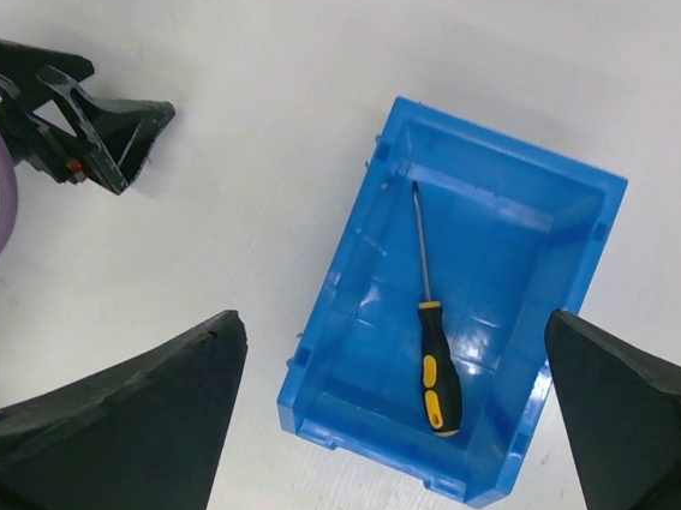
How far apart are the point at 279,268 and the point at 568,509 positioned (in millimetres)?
305

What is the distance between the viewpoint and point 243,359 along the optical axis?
0.150m

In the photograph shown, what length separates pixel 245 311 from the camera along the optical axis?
0.443 metres

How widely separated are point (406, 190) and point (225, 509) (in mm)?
302

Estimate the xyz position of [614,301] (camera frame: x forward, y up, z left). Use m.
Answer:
(0.395, -0.038, -0.221)

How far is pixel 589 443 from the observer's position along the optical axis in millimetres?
110

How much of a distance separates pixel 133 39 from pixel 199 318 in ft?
0.815

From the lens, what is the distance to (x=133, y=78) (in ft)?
1.535

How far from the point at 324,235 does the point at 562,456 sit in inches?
10.38

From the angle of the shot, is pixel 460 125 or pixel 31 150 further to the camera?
pixel 31 150

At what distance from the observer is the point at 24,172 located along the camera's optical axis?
47.8 cm

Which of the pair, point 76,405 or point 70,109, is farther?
point 70,109

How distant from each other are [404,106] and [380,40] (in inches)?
5.88

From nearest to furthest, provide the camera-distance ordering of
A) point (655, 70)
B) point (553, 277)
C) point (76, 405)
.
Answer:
point (76, 405), point (553, 277), point (655, 70)

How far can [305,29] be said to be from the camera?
1.466 ft

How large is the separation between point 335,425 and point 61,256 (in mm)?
277

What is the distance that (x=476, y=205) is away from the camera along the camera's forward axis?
415 mm

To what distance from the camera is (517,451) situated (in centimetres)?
29.9

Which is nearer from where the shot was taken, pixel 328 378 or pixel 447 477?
pixel 447 477

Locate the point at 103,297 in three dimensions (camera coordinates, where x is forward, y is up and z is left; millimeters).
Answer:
(462, -36, 197)

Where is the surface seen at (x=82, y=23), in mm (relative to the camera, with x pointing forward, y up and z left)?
(478, 202, 222)

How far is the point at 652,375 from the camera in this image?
88 millimetres

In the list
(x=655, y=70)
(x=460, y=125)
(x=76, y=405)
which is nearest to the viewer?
(x=76, y=405)
